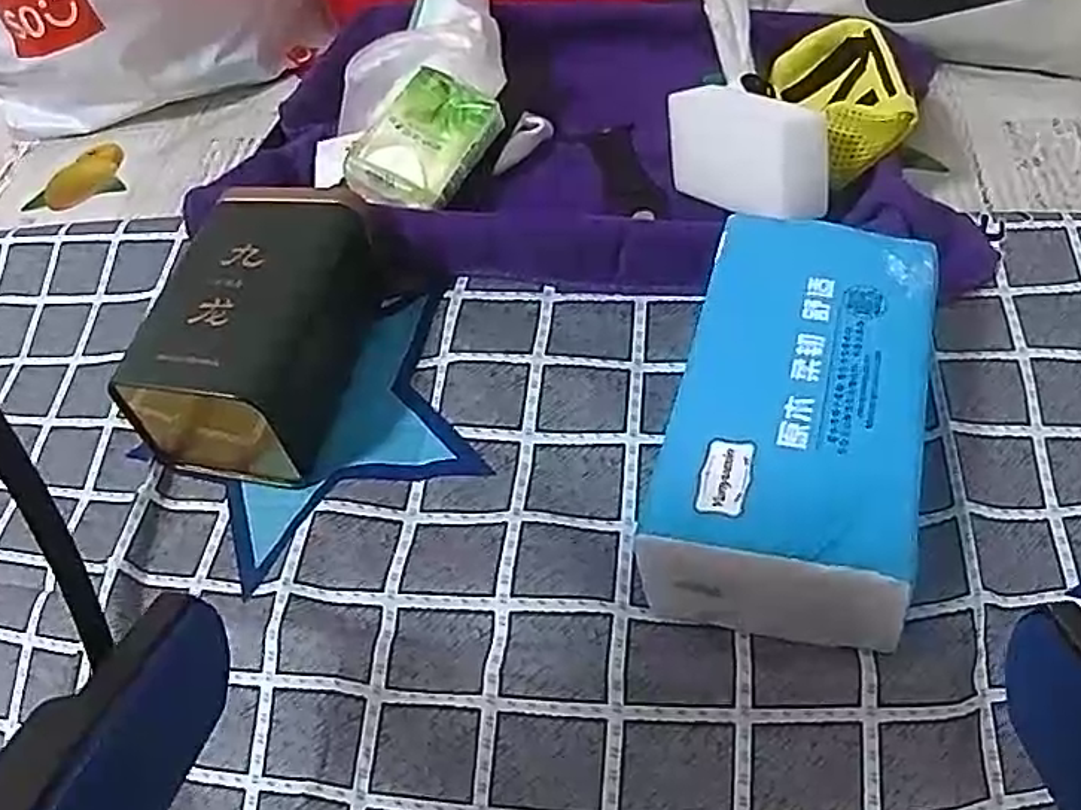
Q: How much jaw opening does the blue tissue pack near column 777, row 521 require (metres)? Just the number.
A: 0.085
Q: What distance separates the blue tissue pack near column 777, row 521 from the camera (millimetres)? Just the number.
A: 274
